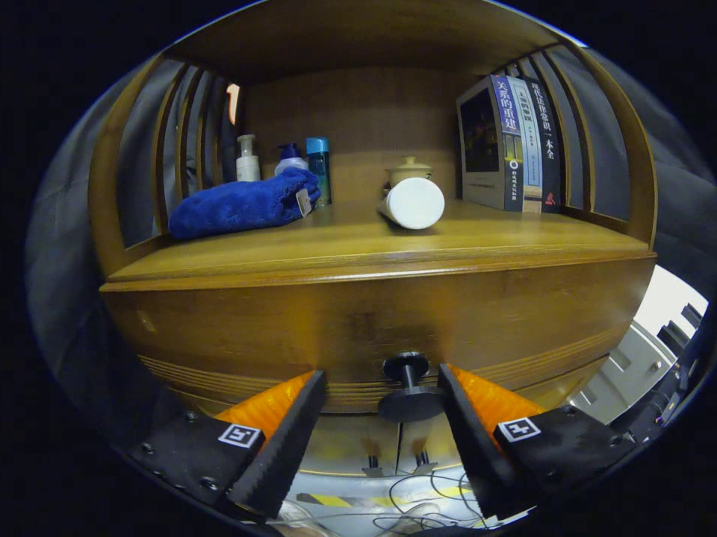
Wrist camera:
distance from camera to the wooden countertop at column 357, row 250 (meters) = 0.135
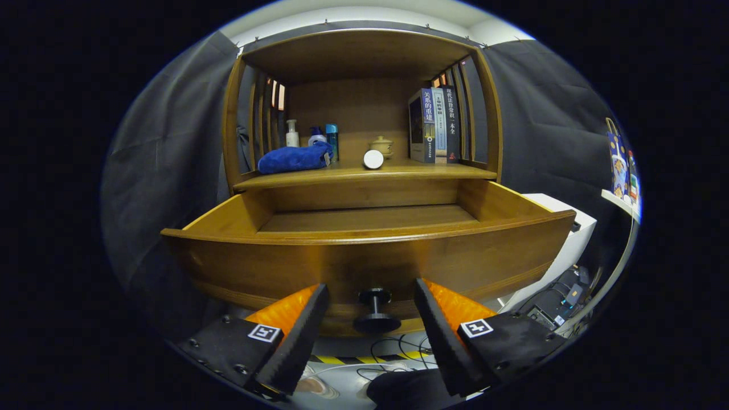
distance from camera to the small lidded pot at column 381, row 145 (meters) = 0.554
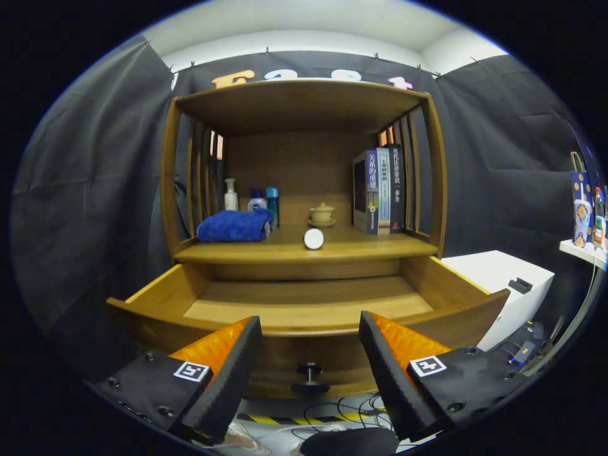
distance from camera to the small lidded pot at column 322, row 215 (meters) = 0.635
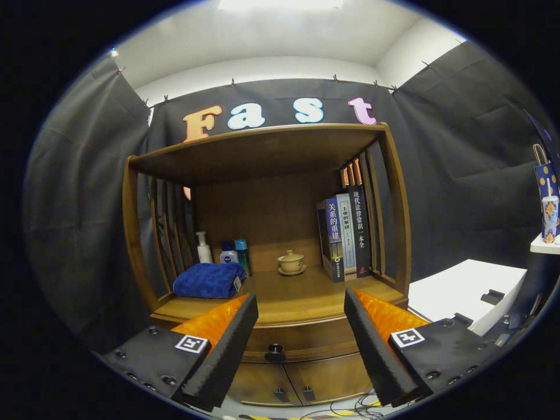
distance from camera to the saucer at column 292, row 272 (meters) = 0.575
